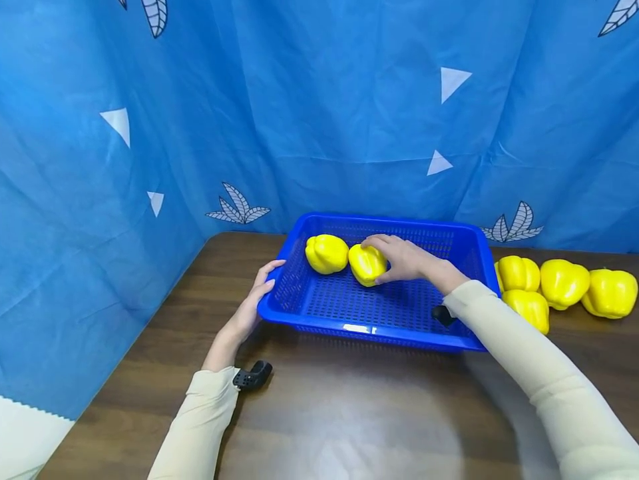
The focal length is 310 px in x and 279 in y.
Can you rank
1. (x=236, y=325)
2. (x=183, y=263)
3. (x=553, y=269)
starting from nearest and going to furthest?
(x=236, y=325), (x=553, y=269), (x=183, y=263)

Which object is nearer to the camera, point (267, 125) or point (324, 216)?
point (267, 125)

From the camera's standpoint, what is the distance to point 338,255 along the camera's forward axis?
0.567m

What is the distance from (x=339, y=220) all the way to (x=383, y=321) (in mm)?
244

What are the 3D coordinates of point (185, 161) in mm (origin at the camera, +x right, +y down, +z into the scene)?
(-258, -167, 612)

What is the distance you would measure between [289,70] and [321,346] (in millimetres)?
473

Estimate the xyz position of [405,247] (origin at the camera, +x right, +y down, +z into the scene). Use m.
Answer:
(0.142, 0.014, 0.495)

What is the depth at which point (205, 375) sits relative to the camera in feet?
1.364

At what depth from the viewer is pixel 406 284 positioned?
1.869 ft

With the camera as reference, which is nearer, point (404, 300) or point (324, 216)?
point (404, 300)

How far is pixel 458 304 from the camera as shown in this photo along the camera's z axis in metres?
0.389

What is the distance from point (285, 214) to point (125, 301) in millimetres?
346

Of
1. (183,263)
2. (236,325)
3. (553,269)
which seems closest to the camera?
(236,325)

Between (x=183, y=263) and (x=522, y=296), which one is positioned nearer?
(x=522, y=296)

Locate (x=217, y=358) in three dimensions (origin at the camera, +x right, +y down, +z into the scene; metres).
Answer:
(-0.138, 0.180, 0.430)

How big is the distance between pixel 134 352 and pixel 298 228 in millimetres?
359

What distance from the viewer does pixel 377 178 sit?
22.24 inches

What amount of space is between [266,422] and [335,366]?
12.6 cm

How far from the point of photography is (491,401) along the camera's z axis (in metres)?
0.411

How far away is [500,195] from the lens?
0.539 metres

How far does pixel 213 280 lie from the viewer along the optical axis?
640mm

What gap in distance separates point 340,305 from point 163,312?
0.330 metres

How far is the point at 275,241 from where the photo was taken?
732 mm
